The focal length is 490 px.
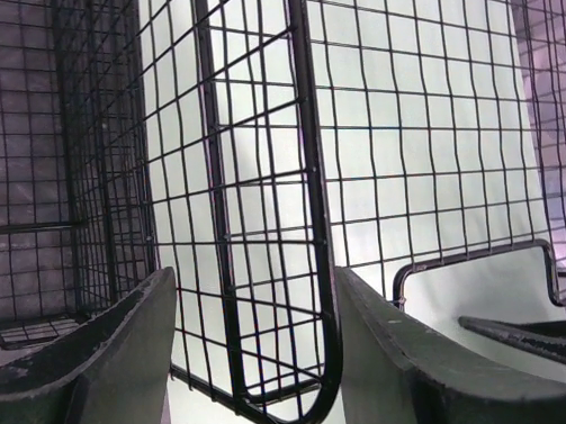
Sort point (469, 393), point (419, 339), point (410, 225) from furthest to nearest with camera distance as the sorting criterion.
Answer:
1. point (410, 225)
2. point (419, 339)
3. point (469, 393)

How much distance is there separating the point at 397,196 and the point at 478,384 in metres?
0.40

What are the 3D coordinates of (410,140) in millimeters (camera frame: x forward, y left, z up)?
(464, -119, 68)

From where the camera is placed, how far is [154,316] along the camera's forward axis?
111mm

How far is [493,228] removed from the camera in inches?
20.27

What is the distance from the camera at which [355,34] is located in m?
0.44

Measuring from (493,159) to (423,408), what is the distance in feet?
1.67

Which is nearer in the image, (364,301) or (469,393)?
(469,393)

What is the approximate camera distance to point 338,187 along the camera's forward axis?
0.41 metres

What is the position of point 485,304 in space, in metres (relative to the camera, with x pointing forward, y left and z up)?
(0.471, -0.192, -0.088)

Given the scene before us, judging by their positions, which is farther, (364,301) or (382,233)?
(382,233)

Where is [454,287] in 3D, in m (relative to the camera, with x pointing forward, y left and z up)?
(0.453, -0.156, -0.069)

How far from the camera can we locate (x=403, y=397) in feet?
0.24

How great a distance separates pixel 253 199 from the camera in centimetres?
37.7

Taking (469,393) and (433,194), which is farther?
(433,194)

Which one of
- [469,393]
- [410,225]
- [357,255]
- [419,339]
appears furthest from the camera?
[410,225]

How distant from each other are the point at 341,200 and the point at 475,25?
272 millimetres

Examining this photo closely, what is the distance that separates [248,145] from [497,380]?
32.3 centimetres

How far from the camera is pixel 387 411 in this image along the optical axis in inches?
3.28

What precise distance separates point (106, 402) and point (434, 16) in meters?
0.51

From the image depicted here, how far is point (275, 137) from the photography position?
394 mm

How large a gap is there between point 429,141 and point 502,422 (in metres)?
0.45

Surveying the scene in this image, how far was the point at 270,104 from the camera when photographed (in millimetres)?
386
